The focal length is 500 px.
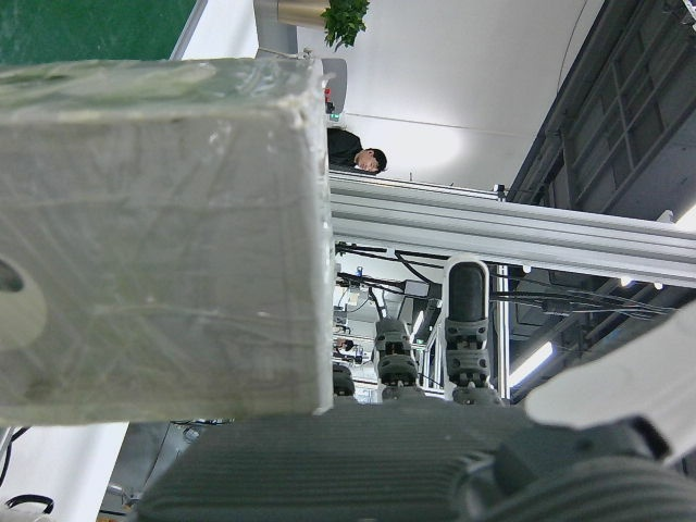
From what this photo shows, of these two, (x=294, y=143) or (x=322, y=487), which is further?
(x=294, y=143)

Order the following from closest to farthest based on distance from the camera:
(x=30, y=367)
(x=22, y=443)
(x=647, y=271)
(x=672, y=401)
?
(x=672, y=401) → (x=30, y=367) → (x=647, y=271) → (x=22, y=443)

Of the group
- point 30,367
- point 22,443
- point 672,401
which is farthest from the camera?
point 22,443

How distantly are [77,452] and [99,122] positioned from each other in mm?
932

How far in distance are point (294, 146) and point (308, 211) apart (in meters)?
0.022

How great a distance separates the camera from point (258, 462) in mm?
108

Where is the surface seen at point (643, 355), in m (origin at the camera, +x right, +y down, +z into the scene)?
(0.061, 0.019, 0.105)

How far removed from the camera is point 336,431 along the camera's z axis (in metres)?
0.116

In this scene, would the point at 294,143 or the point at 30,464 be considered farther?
the point at 30,464

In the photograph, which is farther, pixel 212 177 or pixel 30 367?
pixel 30 367

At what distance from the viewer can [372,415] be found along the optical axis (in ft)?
0.400

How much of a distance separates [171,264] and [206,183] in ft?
0.113

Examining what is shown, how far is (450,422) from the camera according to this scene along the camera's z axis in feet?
0.386

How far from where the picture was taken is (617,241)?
520mm

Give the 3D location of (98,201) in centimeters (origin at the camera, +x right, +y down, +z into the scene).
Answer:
(-8.3, -2.1, 16.6)

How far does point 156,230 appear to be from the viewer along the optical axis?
171 millimetres

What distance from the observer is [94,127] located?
6.10 inches

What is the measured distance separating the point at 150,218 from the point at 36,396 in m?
0.107

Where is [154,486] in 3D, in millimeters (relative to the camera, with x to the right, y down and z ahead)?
(-41, 46, 105)

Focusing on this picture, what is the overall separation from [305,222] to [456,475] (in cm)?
9.5

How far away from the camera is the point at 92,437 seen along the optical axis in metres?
0.946

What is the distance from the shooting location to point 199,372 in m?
0.203

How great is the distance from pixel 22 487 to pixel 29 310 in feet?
2.410
